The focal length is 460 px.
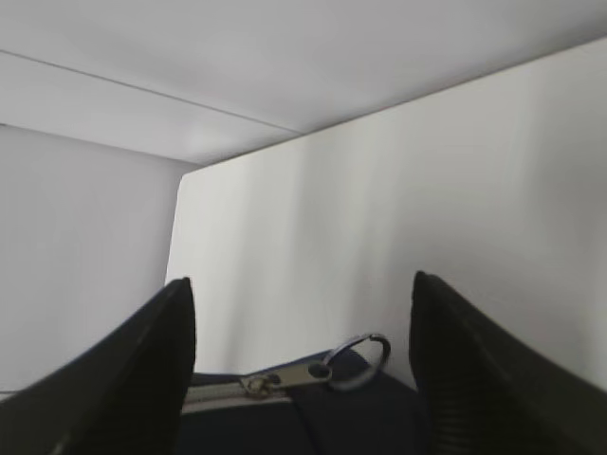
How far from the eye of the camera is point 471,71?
9.43 inches

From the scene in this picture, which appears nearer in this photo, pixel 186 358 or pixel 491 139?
pixel 186 358

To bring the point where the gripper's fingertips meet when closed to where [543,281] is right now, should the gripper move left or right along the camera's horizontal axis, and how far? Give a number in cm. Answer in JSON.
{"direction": "right", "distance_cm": 10.0}

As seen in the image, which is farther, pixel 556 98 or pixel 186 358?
pixel 556 98

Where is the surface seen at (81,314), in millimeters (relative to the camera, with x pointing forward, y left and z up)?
(756, 362, -169)

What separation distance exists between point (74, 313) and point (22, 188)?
211mm

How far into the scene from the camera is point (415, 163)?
0.28 metres

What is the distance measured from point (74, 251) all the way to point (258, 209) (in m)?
0.41

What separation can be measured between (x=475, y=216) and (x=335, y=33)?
0.366ft

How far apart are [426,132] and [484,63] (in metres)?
0.05

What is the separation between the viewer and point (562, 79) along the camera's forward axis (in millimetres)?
198

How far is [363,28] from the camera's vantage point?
0.21m

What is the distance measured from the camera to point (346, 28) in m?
0.21

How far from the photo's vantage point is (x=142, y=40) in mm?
260

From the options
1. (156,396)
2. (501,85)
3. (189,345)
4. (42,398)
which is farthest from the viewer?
(501,85)

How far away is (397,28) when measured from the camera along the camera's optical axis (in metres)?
0.21

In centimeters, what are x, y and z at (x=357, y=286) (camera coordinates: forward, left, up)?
(31.3, -3.5, -5.2)

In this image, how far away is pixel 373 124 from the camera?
0.32 meters

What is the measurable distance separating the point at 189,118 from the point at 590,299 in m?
0.36

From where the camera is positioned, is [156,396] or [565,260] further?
[565,260]

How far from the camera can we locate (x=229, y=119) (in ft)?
1.37

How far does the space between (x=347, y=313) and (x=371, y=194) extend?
83 millimetres

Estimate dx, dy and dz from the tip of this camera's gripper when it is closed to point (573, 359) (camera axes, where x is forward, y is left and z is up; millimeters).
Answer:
(58, -104, -32)

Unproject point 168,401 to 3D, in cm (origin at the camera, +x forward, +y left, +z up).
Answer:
(9.9, 2.9, -4.0)

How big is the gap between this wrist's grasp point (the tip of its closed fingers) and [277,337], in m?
0.30

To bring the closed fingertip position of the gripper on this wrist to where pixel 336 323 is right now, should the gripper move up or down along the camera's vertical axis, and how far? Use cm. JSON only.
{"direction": "down", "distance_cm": 5.5}

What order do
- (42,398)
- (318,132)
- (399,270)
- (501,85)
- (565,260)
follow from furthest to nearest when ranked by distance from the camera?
(318,132), (399,270), (501,85), (565,260), (42,398)
